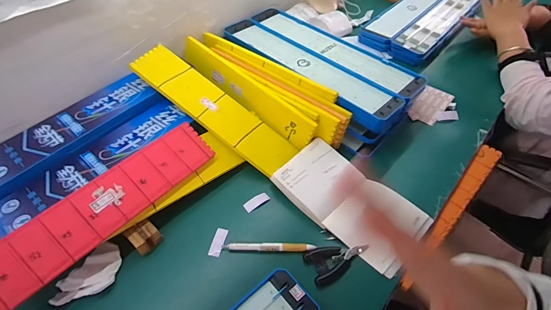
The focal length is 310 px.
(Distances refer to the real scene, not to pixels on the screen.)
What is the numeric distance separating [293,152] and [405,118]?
0.270 meters

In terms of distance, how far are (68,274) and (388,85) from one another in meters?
0.646

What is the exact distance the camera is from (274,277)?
0.458 meters

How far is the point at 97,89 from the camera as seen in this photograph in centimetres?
57.4

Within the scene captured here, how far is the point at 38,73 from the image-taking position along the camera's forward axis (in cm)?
49.7

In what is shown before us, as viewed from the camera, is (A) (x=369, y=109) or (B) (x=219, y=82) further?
(B) (x=219, y=82)

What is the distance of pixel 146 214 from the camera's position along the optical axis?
18.93 inches

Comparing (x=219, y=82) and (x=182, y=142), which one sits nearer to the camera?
(x=182, y=142)

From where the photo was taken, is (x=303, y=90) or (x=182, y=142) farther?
(x=303, y=90)

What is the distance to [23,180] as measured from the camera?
1.552 feet

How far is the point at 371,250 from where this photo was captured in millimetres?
475

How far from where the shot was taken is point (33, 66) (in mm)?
489

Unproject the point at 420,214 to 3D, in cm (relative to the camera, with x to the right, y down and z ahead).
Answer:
(23.3, 9.5, 50.2)

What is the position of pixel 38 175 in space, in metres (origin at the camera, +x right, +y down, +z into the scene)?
(-0.366, 0.032, 0.481)

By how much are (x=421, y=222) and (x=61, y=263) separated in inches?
20.46

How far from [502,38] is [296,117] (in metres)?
0.605

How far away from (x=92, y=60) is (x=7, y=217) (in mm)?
280

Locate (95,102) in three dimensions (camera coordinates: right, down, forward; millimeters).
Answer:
(-325, -94, 564)

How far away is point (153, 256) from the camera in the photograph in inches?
19.06

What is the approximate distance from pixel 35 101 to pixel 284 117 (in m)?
0.423

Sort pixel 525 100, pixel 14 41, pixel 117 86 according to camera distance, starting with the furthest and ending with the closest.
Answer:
pixel 525 100
pixel 117 86
pixel 14 41

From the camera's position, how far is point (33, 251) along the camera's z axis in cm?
40.2

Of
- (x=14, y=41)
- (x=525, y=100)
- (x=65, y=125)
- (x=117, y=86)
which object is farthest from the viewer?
(x=525, y=100)
